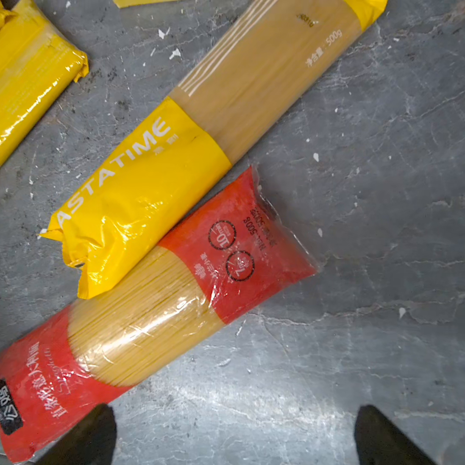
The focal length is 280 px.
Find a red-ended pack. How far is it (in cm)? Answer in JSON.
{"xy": [230, 257], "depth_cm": 20.5}
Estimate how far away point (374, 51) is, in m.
0.226
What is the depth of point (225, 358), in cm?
23.0
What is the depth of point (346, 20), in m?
0.208
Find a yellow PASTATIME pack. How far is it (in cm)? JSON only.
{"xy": [165, 166], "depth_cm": 22.2}
